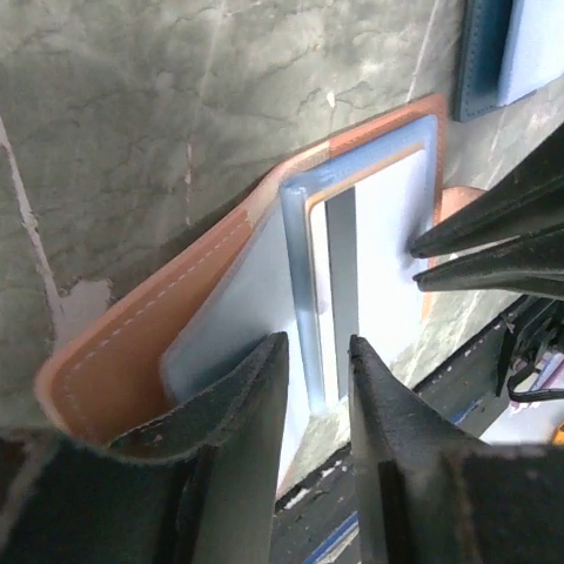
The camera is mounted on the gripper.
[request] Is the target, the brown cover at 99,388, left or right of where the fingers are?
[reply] left
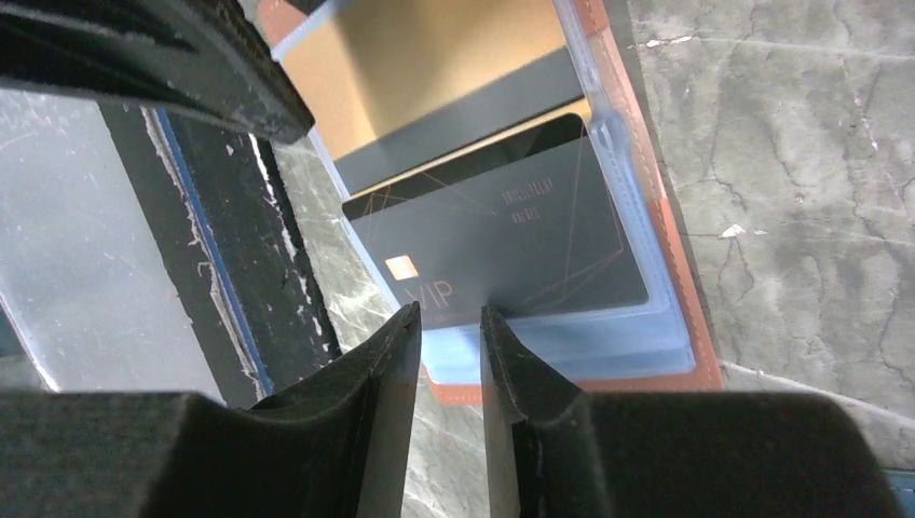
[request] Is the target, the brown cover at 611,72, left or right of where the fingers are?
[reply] right
